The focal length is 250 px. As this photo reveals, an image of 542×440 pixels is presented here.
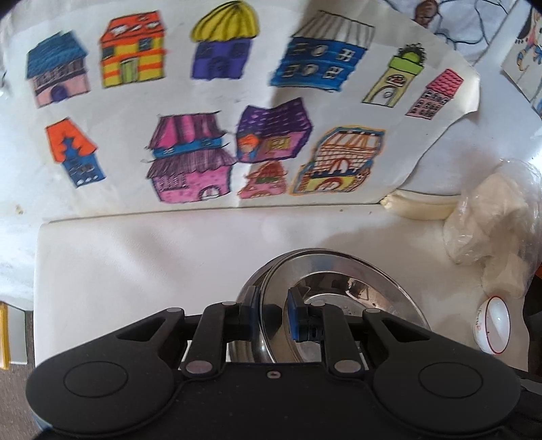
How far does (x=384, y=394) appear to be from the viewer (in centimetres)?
4.6

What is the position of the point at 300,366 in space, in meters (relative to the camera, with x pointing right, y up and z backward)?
(0.007, -0.036, -0.061)

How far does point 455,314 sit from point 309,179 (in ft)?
0.90

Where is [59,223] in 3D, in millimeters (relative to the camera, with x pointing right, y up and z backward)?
(-244, 10, -210)

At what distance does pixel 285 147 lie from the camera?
209 mm

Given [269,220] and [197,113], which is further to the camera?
[269,220]

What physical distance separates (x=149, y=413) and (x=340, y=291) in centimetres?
17.2

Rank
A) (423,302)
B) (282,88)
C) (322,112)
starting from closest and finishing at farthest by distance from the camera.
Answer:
(282,88)
(322,112)
(423,302)

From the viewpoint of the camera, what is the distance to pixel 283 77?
141 mm

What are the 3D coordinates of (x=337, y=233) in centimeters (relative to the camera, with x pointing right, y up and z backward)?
(7.2, 0.0, -28.5)

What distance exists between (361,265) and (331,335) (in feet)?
0.41

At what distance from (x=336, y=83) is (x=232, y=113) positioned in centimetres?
7.8

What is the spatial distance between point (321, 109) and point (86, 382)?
0.673ft

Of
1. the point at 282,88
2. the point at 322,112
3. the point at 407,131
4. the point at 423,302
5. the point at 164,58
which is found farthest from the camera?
the point at 423,302

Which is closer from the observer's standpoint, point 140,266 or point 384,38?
point 384,38

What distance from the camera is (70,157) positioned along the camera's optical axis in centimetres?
15.1

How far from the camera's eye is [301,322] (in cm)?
10.1

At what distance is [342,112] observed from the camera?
0.592 feet

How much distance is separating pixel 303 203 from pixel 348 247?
7.2 centimetres

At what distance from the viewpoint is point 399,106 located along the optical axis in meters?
0.18

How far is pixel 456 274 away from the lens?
0.30 m

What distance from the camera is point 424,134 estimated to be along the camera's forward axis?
8.41 inches
